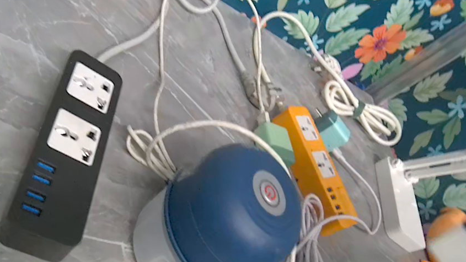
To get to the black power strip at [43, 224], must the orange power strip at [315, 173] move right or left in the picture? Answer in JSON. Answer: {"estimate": "left"}
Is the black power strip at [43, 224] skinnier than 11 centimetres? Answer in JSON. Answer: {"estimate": true}
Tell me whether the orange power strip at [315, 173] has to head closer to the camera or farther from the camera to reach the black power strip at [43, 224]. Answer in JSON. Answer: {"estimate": "closer"}
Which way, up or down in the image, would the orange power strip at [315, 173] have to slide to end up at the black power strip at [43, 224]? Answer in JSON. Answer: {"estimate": "down"}
